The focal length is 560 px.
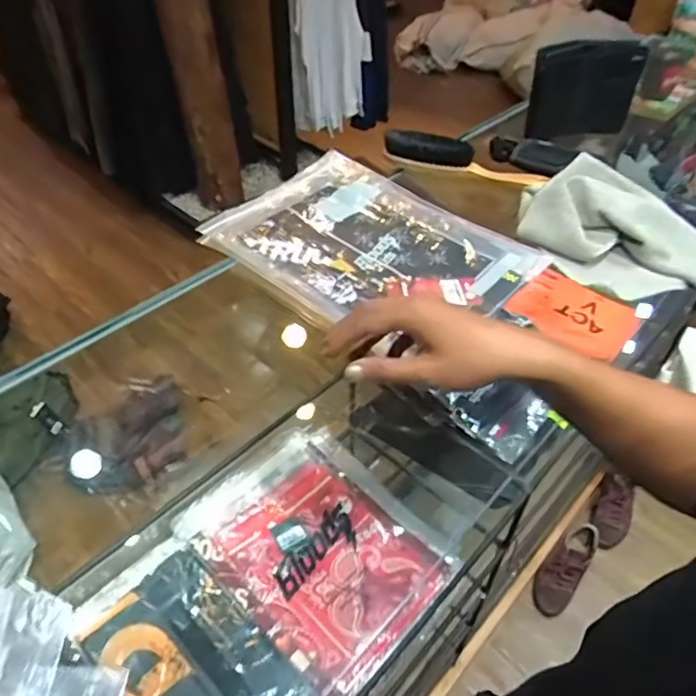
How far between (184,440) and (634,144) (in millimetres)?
1468

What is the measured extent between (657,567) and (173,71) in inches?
99.50

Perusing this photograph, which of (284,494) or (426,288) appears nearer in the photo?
(426,288)

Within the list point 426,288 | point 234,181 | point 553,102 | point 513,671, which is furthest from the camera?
point 234,181

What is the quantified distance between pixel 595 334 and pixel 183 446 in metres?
1.20

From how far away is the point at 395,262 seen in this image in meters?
0.63

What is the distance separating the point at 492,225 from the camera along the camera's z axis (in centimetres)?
79.2

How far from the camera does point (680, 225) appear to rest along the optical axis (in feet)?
2.16

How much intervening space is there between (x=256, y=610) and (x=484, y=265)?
0.53 m

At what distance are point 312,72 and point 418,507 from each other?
2.27m

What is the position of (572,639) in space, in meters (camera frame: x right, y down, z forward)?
(0.596, 0.774, 1.476)

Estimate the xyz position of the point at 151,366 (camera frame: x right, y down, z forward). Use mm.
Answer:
(-724, 66, 2042)

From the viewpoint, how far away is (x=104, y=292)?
7.634 ft

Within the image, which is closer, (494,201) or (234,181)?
(494,201)

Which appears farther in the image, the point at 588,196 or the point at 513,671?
the point at 513,671

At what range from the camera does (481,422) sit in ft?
2.66

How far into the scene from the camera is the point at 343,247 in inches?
25.68

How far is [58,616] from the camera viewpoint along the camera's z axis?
35.7 cm

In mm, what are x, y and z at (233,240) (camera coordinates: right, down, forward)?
(-132, -123, 637)

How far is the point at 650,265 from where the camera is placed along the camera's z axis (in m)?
0.62

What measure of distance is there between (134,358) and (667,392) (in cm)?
188.2

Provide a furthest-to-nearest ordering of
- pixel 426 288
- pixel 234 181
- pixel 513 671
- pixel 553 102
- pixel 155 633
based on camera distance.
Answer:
pixel 234 181
pixel 513 671
pixel 553 102
pixel 155 633
pixel 426 288

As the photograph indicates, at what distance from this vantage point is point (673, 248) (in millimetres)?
629
